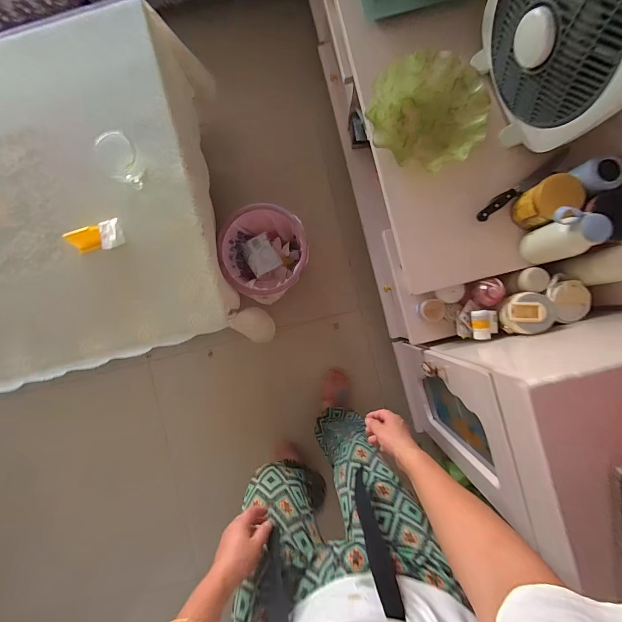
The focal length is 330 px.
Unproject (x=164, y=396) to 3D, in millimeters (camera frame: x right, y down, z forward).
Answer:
(-545, 317, 1221)

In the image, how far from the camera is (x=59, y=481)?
1492 millimetres

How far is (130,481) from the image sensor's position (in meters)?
1.557

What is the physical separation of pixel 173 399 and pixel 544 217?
1240 mm

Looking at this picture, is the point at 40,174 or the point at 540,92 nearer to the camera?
the point at 540,92

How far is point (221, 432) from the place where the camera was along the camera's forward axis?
49.94 inches

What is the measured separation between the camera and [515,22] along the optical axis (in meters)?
0.535

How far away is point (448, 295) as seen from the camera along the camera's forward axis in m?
0.746

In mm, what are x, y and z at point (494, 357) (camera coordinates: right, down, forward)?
(384, 97, 687)

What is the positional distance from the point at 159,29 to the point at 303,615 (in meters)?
1.136

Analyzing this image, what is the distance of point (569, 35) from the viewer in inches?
18.56

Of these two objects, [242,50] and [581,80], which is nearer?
[581,80]

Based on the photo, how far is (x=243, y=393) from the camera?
4.210ft

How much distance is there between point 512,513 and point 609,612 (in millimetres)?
324

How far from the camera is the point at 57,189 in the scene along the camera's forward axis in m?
0.751

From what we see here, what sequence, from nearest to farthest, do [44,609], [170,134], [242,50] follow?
[170,134] → [242,50] → [44,609]

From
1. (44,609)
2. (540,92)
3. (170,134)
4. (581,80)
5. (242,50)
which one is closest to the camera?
(581,80)

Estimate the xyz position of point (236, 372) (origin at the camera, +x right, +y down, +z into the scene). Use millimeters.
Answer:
(-289, 239, 1264)

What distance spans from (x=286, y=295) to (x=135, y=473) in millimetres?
1138

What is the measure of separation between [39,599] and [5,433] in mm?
719

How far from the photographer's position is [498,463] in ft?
1.814

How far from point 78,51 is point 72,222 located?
397 mm
